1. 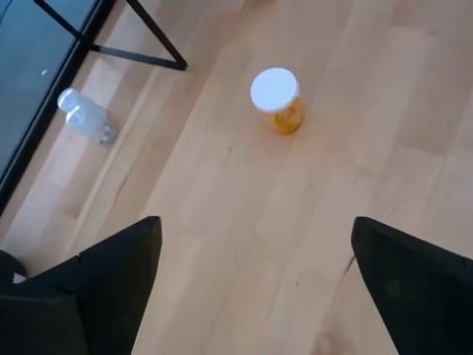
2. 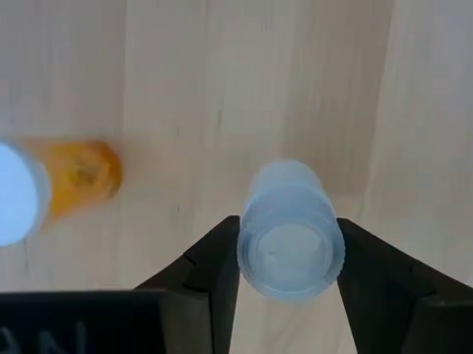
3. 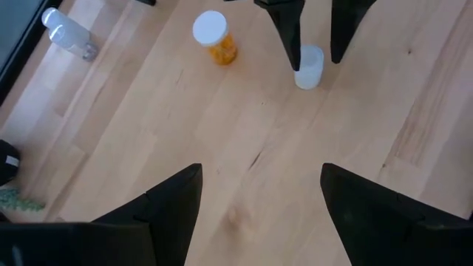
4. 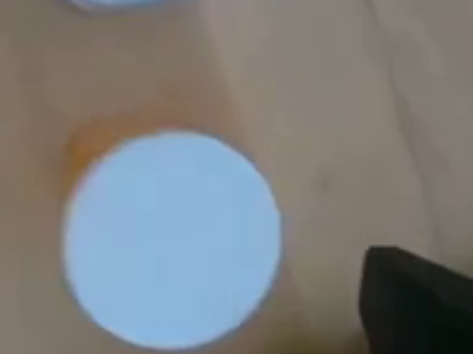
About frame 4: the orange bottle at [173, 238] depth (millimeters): 158
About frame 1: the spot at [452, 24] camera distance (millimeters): 332
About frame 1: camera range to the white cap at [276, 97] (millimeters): 302
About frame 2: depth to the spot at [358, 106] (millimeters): 163
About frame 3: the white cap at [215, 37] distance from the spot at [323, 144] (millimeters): 189
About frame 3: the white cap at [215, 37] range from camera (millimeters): 292
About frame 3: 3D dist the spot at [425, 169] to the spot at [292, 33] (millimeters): 217
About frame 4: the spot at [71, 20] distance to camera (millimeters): 210
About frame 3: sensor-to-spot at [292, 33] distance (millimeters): 219
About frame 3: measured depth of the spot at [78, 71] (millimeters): 424
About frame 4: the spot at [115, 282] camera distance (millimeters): 156
